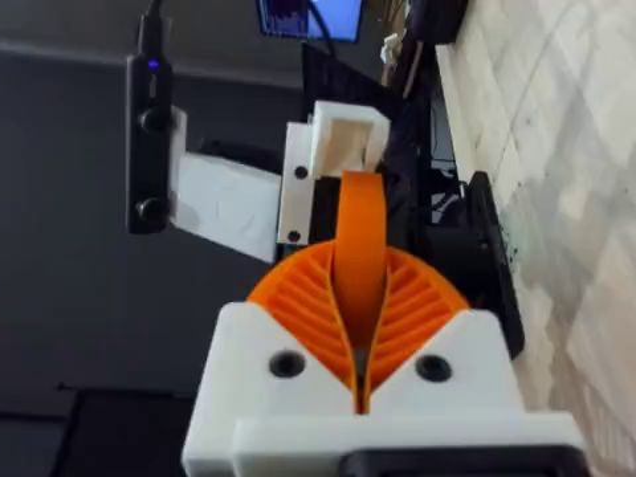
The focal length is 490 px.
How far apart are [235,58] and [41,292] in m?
1.873

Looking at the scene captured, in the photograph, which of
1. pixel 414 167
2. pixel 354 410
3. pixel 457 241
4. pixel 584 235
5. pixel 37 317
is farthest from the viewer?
pixel 37 317

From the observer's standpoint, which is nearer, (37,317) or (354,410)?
(354,410)

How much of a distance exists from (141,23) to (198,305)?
1.972 meters

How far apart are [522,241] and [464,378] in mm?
297

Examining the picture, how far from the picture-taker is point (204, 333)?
6.980 feet

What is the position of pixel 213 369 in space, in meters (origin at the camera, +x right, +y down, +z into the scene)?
(-0.029, 0.037, 0.140)

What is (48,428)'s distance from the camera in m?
1.922

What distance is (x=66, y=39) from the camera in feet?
10.083

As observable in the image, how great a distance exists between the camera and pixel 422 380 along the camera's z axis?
13.3 cm

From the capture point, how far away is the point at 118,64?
122.65 inches

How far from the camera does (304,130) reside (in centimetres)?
28.3

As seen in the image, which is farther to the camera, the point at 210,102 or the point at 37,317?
the point at 210,102

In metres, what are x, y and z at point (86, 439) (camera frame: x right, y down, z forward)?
(-0.767, 0.669, 1.668)

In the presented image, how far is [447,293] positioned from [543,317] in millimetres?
224

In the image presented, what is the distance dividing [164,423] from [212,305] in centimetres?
60.7

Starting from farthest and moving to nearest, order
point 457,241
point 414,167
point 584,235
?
1. point 414,167
2. point 457,241
3. point 584,235

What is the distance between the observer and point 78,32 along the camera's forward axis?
3043mm

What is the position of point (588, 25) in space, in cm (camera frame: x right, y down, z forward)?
(19.0, -14.9, 32.7)

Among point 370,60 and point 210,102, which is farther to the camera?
point 210,102

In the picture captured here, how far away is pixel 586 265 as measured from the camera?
0.304 meters

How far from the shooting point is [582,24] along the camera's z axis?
1.106 feet

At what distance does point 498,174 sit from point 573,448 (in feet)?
1.281
